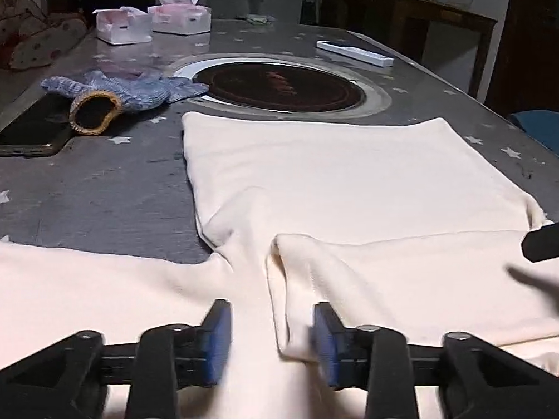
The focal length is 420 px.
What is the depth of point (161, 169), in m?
0.313
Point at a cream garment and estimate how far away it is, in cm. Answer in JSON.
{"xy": [398, 226], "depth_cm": 26.8}
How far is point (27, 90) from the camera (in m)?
0.464
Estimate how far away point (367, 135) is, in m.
0.392
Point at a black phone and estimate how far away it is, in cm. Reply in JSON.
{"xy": [39, 133], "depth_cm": 33.3}
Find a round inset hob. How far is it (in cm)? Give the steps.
Pixel: (268, 85)
Opposite edges: (193, 78), (365, 96)
Size in pixels = √((365 - 193)² + (96 - 78)²) = 173 px
Real size ≈ 23.8 cm
Depth = focal length · real size / size in pixels = 420 · 23.8 / 173 = 57.8 cm
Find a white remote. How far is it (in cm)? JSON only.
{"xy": [354, 53], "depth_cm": 73.6}
